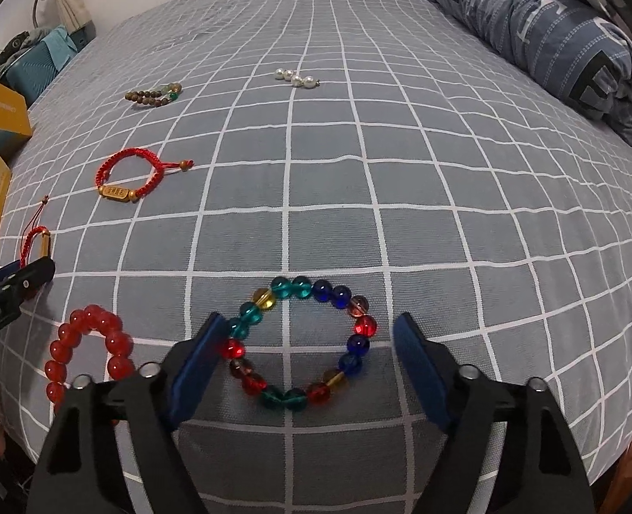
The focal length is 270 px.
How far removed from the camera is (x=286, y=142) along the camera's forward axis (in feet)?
0.539

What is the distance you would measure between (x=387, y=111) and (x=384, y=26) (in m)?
0.401

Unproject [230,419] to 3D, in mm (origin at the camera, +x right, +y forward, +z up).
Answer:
(-35, 91, -68)

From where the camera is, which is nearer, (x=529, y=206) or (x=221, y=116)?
(x=529, y=206)

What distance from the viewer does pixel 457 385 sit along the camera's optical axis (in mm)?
67

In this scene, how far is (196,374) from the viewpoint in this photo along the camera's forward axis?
7.6cm

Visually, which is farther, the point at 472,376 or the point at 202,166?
the point at 202,166

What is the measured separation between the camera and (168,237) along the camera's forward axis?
13.2 centimetres

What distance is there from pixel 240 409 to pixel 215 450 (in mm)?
23

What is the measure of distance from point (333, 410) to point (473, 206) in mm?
139

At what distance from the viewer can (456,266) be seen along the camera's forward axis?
0.124 meters

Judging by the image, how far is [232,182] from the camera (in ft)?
0.488

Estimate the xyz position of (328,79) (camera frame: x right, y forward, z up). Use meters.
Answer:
(0.012, 0.212, 0.169)

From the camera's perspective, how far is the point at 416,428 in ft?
0.288

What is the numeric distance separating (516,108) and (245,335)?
342 millimetres

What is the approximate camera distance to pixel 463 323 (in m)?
0.110

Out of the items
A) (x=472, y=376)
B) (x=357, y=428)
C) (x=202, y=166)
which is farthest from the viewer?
(x=202, y=166)

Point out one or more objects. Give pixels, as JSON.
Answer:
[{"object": "multicoloured bead bracelet", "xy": [302, 344]}]
